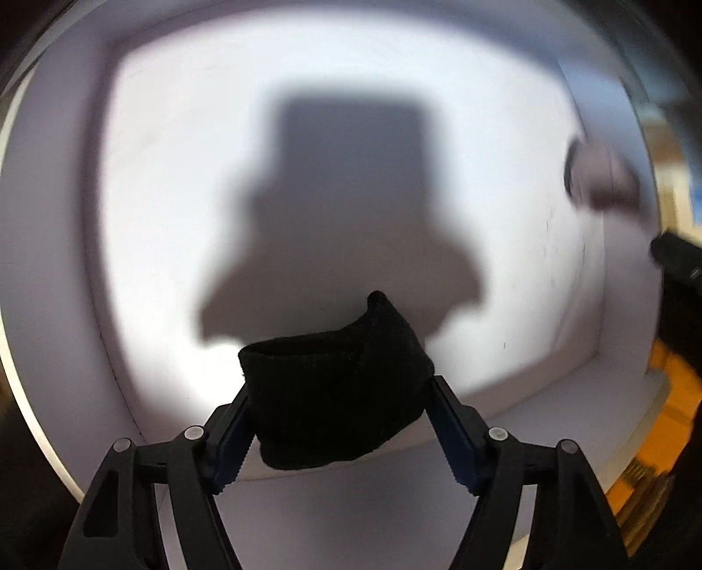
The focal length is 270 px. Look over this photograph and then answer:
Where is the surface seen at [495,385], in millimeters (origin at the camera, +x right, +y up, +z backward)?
(104, -56, -162)

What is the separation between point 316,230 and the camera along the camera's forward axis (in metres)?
0.122

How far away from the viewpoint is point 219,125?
0.101 meters

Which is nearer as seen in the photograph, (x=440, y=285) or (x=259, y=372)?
(x=259, y=372)

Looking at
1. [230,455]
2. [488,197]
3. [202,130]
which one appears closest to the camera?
[230,455]

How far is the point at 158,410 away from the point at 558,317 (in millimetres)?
287

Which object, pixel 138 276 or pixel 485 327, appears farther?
pixel 485 327

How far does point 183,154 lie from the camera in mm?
101

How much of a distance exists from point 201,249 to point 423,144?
12.6 centimetres

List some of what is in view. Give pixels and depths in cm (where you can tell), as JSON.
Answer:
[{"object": "white drawer", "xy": [145, 228], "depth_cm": 10.4}, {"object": "black folded cloth", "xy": [338, 404]}]

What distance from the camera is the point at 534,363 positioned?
0.167 meters

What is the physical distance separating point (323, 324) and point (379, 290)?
32 millimetres

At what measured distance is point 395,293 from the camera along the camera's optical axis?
0.135 metres

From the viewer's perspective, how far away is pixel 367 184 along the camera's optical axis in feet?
0.399

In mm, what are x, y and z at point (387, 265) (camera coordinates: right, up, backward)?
(20, 20, -132)

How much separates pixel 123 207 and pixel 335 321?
131 millimetres

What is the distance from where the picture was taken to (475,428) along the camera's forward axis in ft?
0.251

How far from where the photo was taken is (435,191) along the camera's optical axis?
0.420ft
